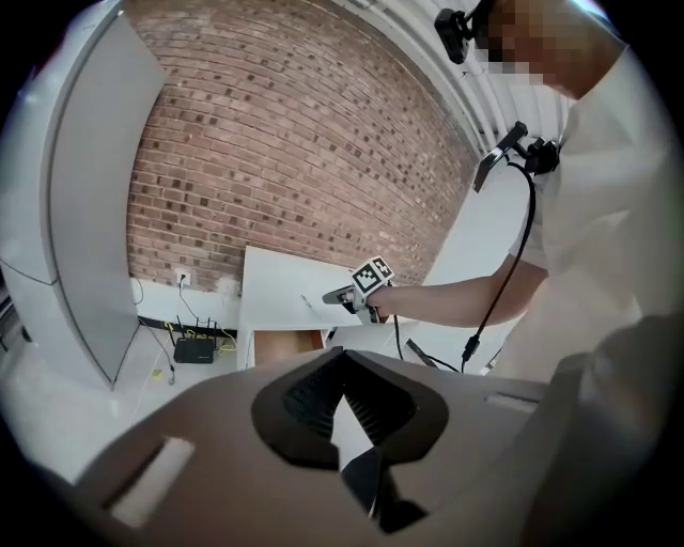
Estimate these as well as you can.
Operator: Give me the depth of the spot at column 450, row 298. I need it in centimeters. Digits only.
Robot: 29.6
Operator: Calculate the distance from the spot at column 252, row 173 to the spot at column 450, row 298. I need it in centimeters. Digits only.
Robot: 100.3
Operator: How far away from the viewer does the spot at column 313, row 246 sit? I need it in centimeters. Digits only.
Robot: 107.8
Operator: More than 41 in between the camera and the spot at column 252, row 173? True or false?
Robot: false
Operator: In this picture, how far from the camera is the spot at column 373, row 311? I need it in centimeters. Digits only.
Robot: 38.0
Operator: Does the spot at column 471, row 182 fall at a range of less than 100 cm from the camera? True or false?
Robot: false
